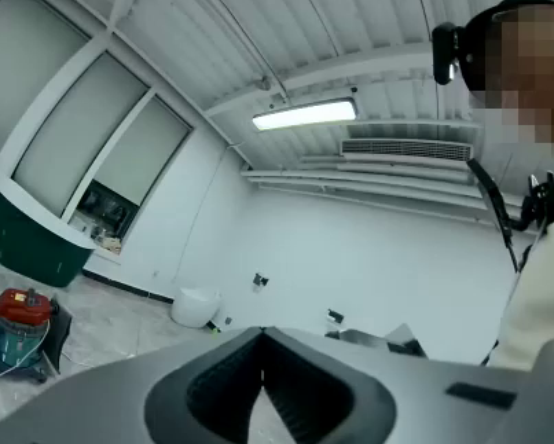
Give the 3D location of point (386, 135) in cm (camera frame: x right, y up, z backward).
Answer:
(115.2, 89.7, -198.8)

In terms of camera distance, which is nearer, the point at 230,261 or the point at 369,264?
the point at 369,264

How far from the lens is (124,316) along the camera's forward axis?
1.749 meters

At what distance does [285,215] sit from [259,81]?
1926 millimetres

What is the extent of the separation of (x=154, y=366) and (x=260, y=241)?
121.74 inches

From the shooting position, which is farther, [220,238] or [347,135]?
[220,238]

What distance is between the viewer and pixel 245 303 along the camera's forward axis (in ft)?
8.957

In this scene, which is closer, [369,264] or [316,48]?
[316,48]

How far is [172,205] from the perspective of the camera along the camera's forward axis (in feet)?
9.023

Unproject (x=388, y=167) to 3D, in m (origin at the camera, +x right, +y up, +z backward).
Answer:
(1.150, 0.565, -2.016)

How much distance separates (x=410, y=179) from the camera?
1.933 meters

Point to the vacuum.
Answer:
(22, 326)

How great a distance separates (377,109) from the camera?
1.760 metres

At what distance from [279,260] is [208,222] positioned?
4.366ft

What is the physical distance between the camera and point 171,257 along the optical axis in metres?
2.841

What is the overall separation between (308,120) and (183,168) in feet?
6.197

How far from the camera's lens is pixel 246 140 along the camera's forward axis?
3.205 metres

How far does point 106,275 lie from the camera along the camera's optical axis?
2158 millimetres
